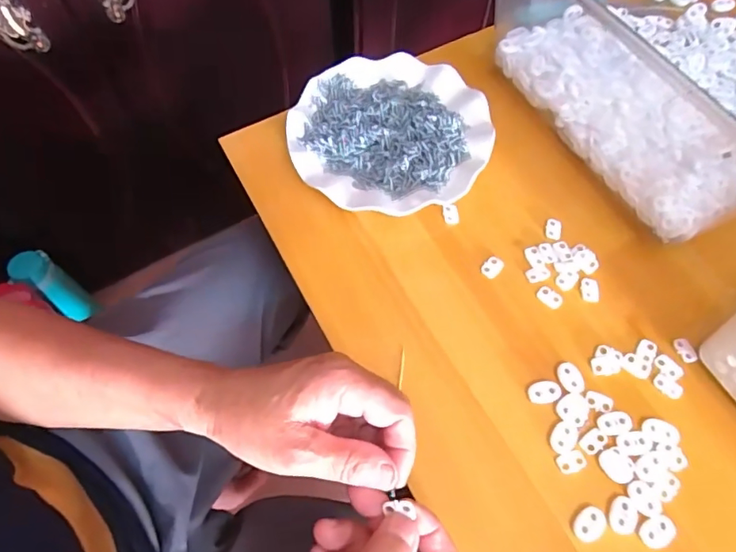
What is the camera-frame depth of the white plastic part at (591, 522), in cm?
32.8
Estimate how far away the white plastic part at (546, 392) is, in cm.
37.1
